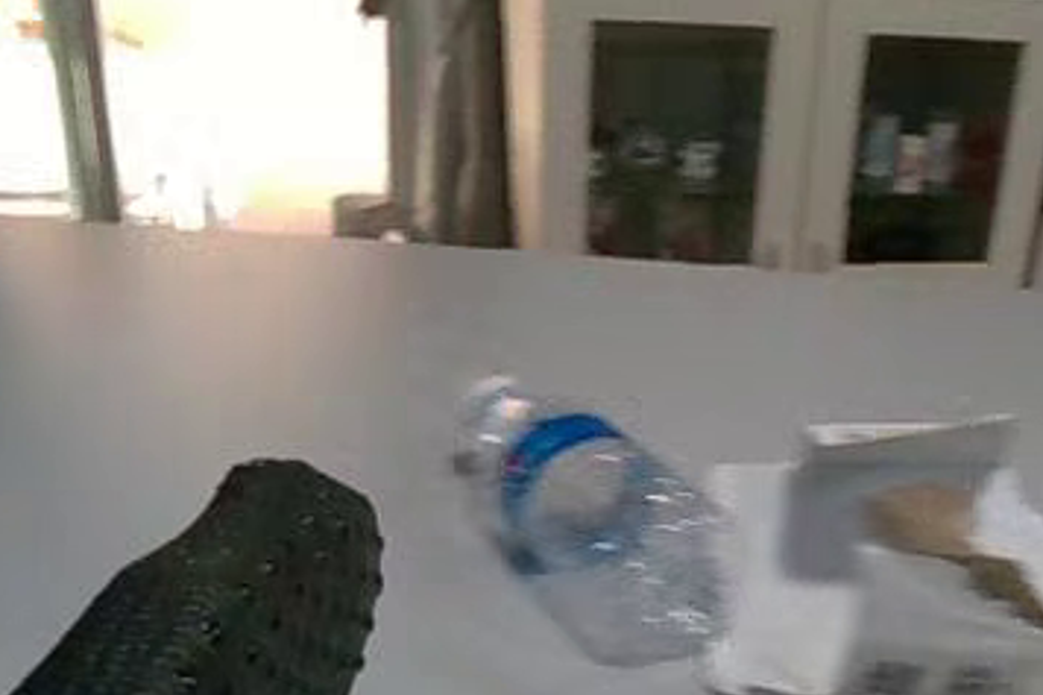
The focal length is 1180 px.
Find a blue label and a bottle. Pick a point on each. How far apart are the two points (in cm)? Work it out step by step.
Blue label: at (555, 435), depth: about 40.0 cm
Bottle: at (619, 546), depth: about 41.7 cm
Offset across the image: about 4.5 cm
Depth offset = 41.7 - 40.0 = 1.7 cm
Total distance = sqrt(offset across the image^2 + depth offset^2) = sqrt(4.5^2 + 1.7^2) = 4.8 cm
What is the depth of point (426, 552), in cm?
41.4
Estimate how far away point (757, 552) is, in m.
0.419
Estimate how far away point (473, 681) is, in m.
0.347
